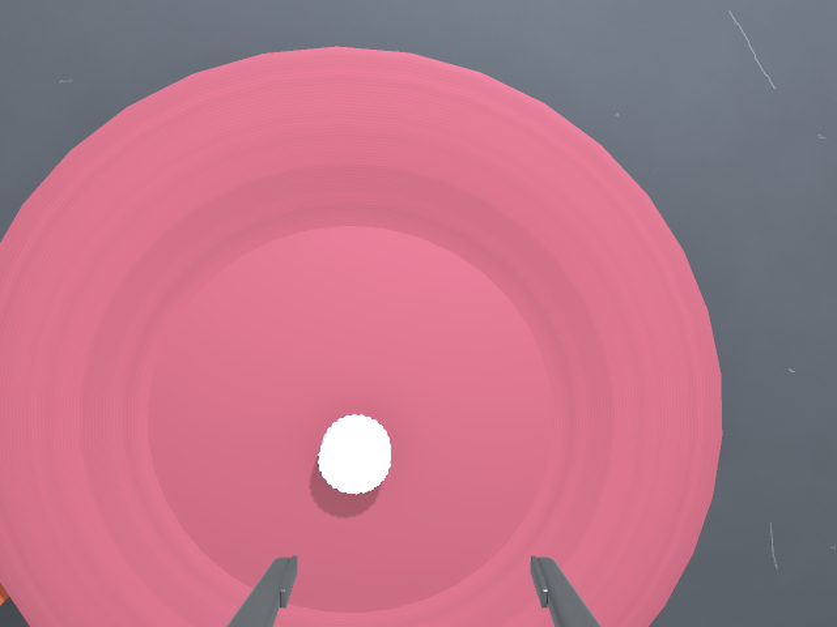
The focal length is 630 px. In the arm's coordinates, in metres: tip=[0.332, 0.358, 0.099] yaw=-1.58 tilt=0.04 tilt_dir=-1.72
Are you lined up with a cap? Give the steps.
Cap: pixel (355, 453)
Where the gripper would land: (406, 456)
Error right in the image ≈ -0.017 m
Error up in the image ≈ 0.006 m
Image right, in the arm's axes = (cos(yaw), sin(yaw)) = (cos(-1.58), sin(-1.58)) = (-0.009, -1.000)
Image up, in the arm's axes = (-sin(yaw), cos(yaw)) = (1.000, -0.009)
Move = error right × image right + error up × image up = -0.017 × (-0.009, -1.000) + 0.006 × (1.000, -0.009) = (0.006, 0.017) m
New position = tip + move = (0.332, 0.358) + (0.006, 0.017) = (0.338, 0.375) m
Distance to move = √(0.006² + 0.017²) = 0.018 m
Lined up (within 0.02 m)? 0.018 < 0.02, so yes
